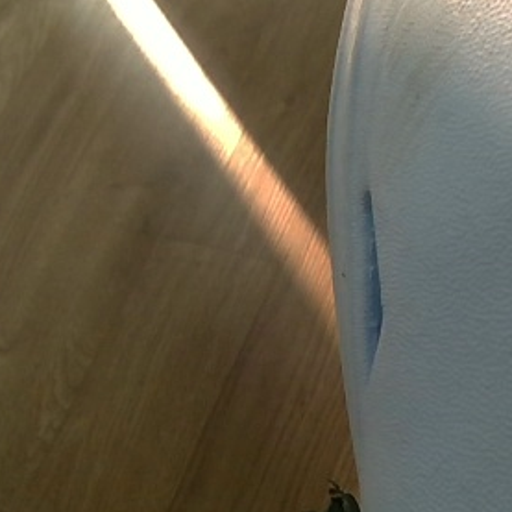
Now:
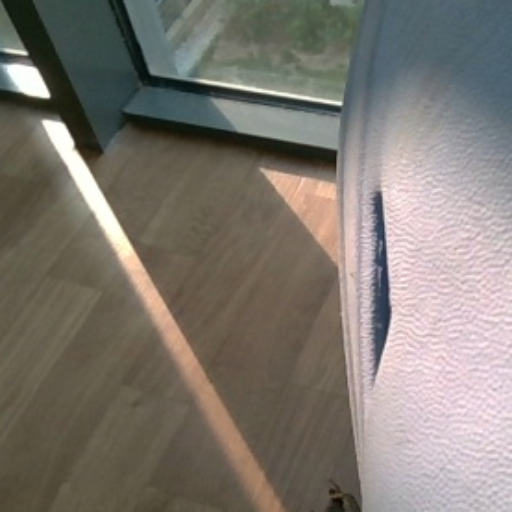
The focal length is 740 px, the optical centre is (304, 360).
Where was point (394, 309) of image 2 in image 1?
moved
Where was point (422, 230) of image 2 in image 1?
moved
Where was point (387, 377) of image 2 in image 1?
moved
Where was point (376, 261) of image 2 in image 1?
moved
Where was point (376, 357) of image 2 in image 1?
moved
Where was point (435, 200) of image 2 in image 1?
moved
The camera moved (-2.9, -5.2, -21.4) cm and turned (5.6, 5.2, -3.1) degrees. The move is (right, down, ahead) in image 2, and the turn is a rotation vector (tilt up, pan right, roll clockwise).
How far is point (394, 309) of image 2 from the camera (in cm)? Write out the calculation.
In image 1: it moved, so can't triangulate
Estimated depth ≈ 7.8 cm
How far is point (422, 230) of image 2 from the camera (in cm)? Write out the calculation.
In image 1: it moved, so can't triangulate
Estimated depth ≈ 7.6 cm
